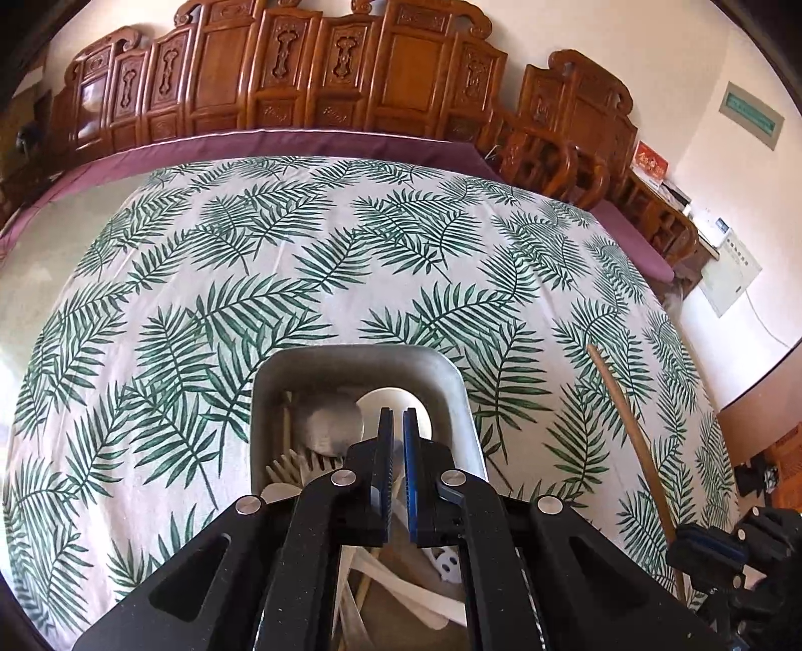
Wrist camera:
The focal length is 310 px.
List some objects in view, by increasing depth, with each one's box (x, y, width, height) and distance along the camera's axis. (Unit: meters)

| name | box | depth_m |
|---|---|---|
| fork | [266, 450, 38, 38] | 0.153 |
| fork | [290, 450, 53, 36] | 0.162 |
| metal spoon | [290, 392, 74, 65] | 0.181 |
| gray metal tray | [250, 345, 237, 149] | 0.193 |
| purple seat cushion | [590, 200, 84, 83] | 0.805 |
| purple seat cushion | [34, 129, 467, 78] | 0.888 |

